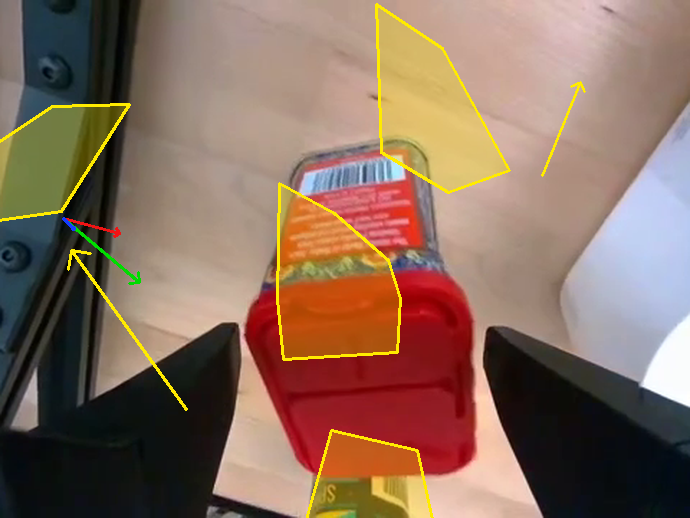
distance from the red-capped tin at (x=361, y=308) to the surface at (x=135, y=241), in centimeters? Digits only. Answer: 13.5
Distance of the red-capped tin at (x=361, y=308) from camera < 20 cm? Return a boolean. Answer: true
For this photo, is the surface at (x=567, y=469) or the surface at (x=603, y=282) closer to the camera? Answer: surface at (x=567, y=469)
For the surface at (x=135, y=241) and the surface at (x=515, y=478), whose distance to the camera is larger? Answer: surface at (x=515, y=478)
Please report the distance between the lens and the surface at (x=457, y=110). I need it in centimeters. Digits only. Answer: 14.9
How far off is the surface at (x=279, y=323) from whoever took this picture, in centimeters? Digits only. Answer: 8.9
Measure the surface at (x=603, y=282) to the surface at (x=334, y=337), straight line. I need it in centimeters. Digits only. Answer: 10.8
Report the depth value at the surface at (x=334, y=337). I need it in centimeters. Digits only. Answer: 8.9
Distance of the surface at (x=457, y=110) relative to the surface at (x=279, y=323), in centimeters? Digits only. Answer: 9.7
